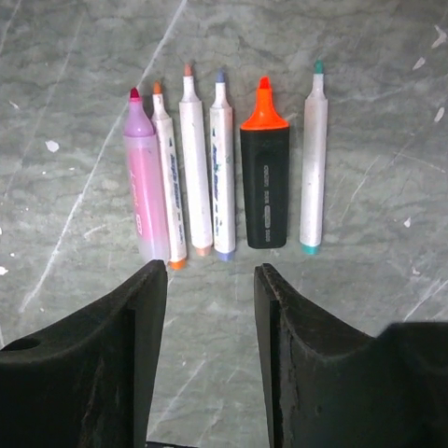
Input: Give the lateral move that would center the gripper on the pink highlighter. Use cm. Round it.
Output: Left: 4 cm.
Input: What's the along-axis gap between the gripper tips and the pink highlighter (cm)? Round it.
Output: 9 cm.
